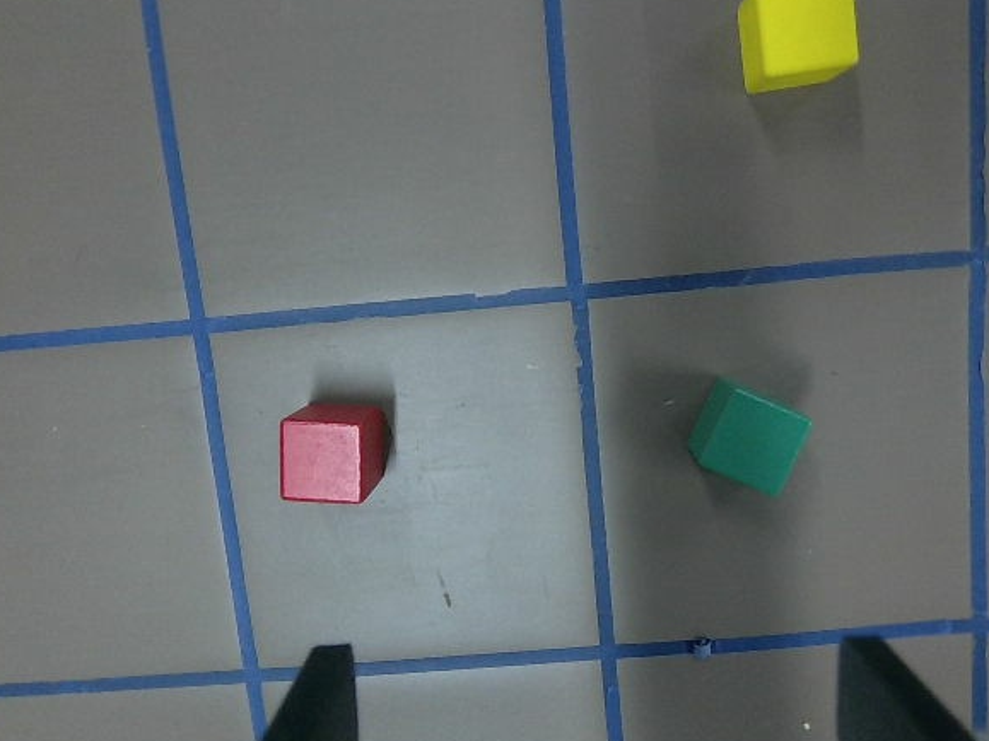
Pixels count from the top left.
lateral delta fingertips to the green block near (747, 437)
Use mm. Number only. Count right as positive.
+108

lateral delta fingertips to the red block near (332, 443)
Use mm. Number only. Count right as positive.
-128

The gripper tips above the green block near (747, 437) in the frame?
no

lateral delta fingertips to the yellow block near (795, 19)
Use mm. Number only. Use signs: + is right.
+124

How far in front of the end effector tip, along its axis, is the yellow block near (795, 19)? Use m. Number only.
0.278

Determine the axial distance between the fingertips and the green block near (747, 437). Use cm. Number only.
28.5

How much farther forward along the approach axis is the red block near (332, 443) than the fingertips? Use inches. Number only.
11.6

